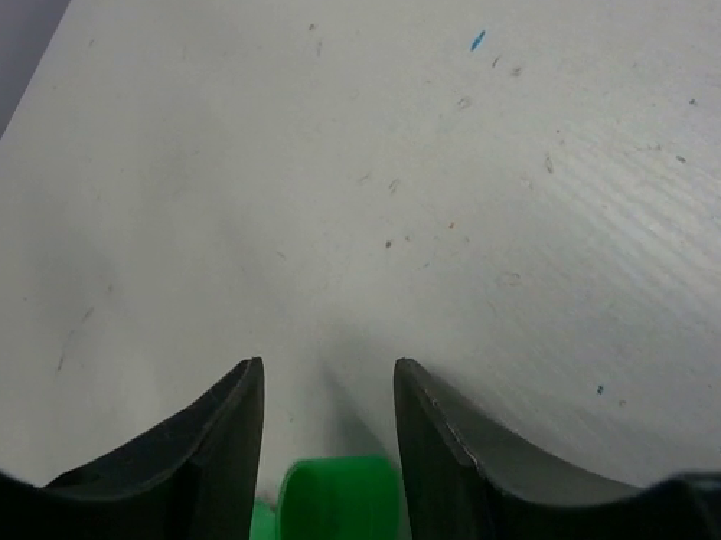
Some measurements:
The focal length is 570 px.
What's the range from the camera to pixel column 263, row 100?
Answer:
22.8 cm.
Give me the range from the camera to pixel column 433, row 308.
Answer:
15.4 cm.
Find the depth of pixel column 227, row 297.
Answer:
21.1 cm.
From the camera, how far is pixel column 600, row 235?
Answer:
13.1 cm.
Can you tell me which is farther away, pixel column 410, row 428 or pixel column 404, row 222?
Answer:
Pixel column 404, row 222.
Pixel column 12, row 360 — depth?
Answer:
32.9 cm.
